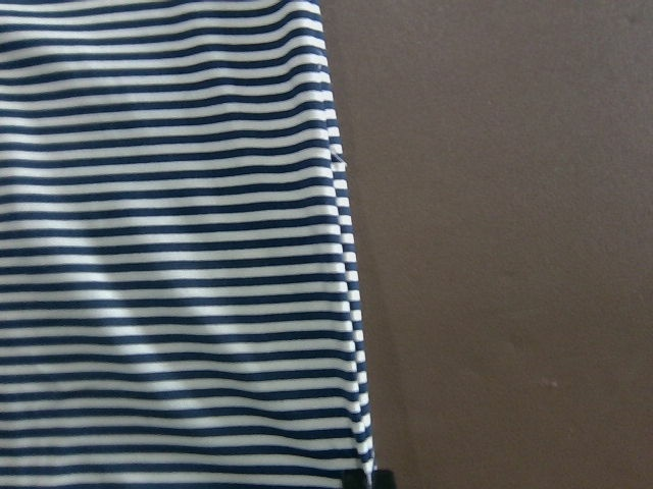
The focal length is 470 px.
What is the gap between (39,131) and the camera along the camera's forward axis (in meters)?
0.187

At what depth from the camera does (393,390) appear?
0.553ft

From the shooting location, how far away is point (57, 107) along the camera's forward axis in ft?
0.616

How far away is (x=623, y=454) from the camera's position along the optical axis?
165mm

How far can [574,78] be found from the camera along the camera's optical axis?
174 mm

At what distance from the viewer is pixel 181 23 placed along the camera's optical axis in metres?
0.188

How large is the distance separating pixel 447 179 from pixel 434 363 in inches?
2.61

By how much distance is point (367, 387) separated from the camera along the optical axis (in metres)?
0.170

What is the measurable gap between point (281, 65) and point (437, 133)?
6.5 cm

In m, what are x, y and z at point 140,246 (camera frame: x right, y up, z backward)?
(-0.071, -0.001, -0.179)

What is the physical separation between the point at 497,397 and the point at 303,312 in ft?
0.248

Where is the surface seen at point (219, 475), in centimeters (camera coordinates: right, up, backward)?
(-3.8, -8.2, -16.5)

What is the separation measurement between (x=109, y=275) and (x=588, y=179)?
18.2 centimetres

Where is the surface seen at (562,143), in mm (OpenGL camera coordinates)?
(86, 37, -173)

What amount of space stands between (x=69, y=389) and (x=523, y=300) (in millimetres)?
171

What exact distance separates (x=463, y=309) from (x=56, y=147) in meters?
0.169

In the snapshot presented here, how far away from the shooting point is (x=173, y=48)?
0.188m

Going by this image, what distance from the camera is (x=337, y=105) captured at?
176 mm

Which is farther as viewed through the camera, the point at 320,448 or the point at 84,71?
the point at 84,71
